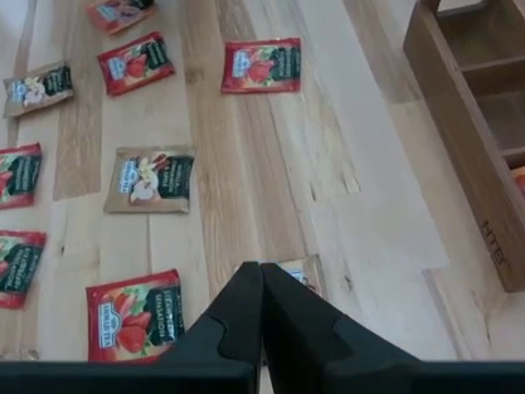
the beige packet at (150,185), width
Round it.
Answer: 3 in
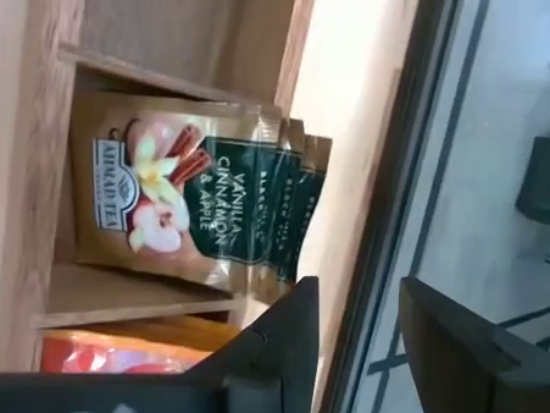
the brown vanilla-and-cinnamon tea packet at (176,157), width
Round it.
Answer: 3 in
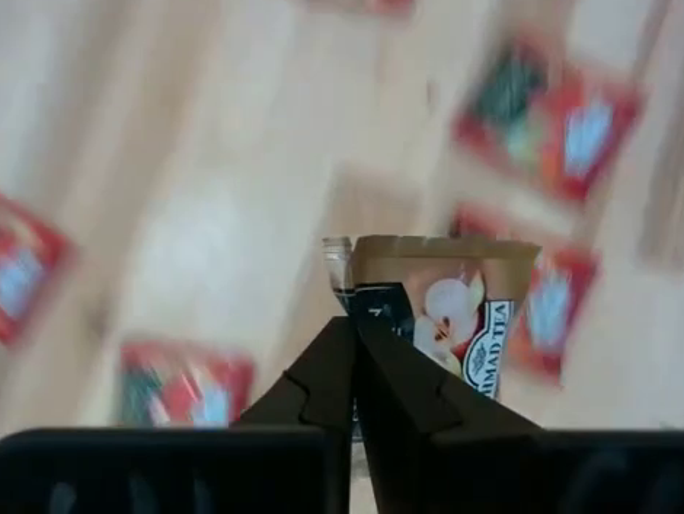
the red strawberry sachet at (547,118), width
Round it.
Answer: 3 in
